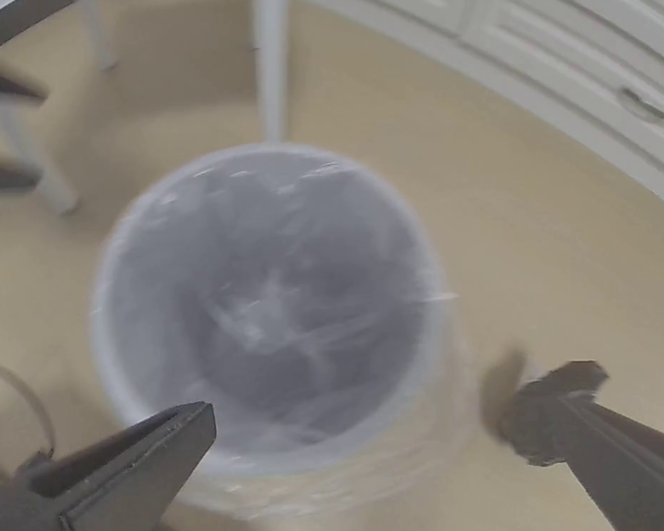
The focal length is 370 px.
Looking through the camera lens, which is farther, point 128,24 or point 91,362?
point 128,24

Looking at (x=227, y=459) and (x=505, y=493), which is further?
(x=505, y=493)

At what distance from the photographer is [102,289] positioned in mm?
228

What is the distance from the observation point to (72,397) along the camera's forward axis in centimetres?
40.2

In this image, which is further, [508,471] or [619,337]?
[619,337]

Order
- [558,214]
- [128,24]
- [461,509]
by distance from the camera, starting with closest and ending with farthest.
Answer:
1. [461,509]
2. [558,214]
3. [128,24]

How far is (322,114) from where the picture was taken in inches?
24.97

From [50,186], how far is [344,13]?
2.496ft

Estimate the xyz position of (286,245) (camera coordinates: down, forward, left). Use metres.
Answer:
(-0.018, 0.331, 0.041)

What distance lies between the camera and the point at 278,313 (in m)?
0.357

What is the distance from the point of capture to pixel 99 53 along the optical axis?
62.4 centimetres

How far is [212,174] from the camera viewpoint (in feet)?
0.926

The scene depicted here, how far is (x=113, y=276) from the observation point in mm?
237

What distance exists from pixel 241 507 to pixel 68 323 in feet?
1.038

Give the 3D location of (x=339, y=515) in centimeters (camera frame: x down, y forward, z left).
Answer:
(27.8, 37.3, -0.2)

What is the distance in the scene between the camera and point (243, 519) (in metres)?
0.365

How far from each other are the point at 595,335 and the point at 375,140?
1.596ft

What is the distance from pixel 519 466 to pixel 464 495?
0.081m

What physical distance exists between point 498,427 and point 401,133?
19.63 inches

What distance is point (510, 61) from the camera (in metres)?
0.636

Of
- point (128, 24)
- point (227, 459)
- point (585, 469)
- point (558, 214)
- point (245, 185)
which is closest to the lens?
point (585, 469)

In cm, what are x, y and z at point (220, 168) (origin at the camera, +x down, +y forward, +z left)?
(-7.5, 28.1, 8.9)

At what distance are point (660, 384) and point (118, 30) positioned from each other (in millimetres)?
1325
